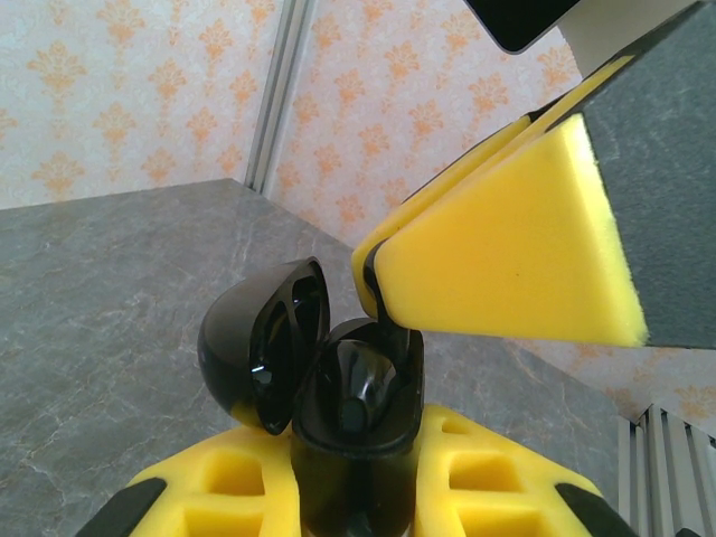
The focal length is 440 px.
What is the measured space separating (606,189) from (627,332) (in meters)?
0.021

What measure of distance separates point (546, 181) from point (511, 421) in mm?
467

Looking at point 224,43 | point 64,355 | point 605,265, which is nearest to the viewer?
point 605,265

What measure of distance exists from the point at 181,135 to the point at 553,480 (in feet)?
2.327

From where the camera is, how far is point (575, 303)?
2.54 inches

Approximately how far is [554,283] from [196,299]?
45.8cm

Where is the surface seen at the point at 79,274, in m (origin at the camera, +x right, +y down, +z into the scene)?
(-0.281, 0.005, 0.450)

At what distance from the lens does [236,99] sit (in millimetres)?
721

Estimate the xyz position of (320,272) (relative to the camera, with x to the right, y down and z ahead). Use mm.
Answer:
(-7, 1, 99)

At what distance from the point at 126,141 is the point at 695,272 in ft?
2.181

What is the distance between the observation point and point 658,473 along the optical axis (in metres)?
0.475

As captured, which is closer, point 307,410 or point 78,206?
point 307,410

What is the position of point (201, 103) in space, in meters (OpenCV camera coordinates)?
(-0.230, -0.253, 0.668)

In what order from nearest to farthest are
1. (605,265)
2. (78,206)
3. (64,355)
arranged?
(605,265) < (64,355) < (78,206)

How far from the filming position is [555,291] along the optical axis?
0.065 meters

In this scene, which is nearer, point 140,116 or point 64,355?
point 64,355

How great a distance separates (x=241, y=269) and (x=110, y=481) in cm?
29.9

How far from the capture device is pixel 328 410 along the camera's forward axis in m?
0.069

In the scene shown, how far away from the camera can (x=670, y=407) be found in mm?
586

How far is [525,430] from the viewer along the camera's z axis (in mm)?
465

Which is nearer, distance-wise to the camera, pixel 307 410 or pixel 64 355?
pixel 307 410

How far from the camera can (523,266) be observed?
67 mm

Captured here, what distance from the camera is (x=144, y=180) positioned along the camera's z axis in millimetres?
651
